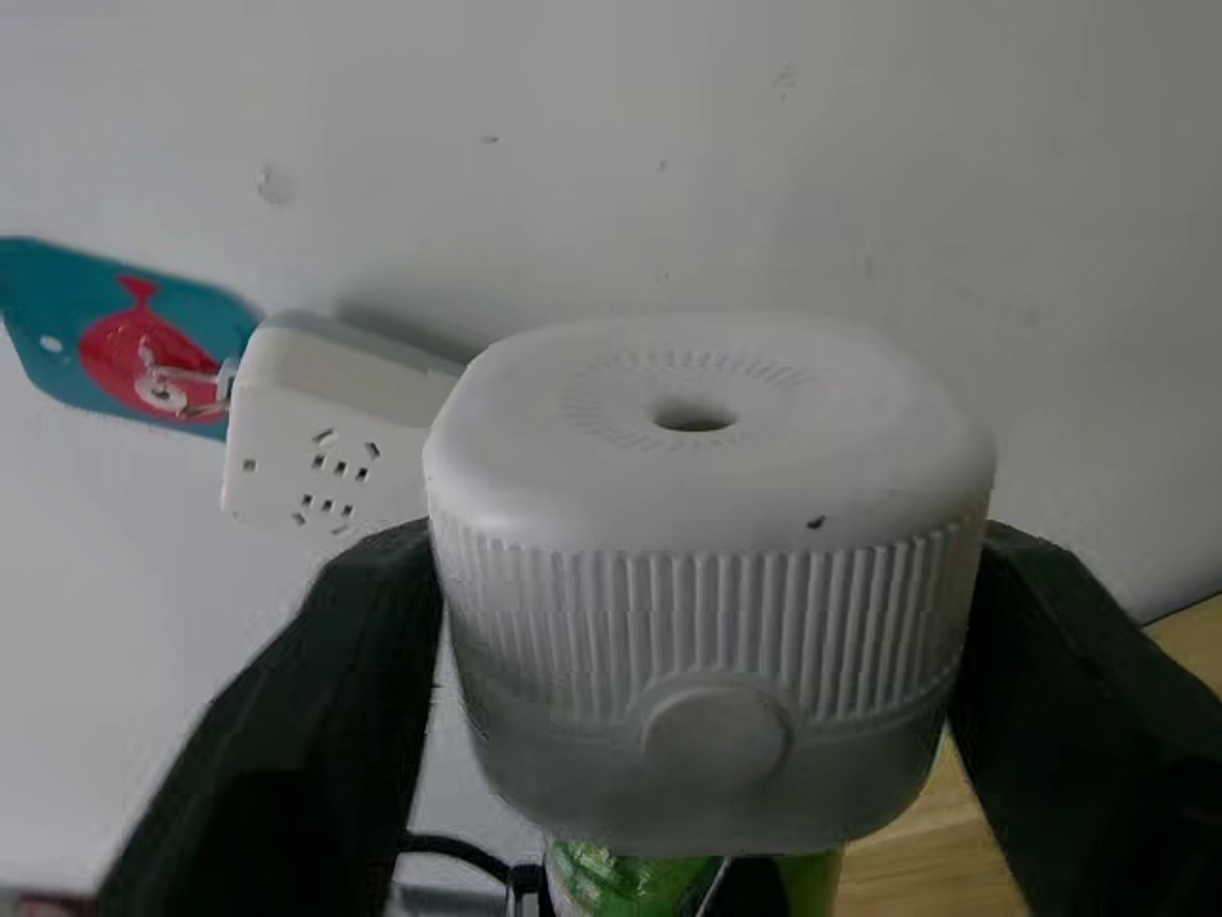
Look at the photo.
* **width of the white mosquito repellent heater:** 5 cm
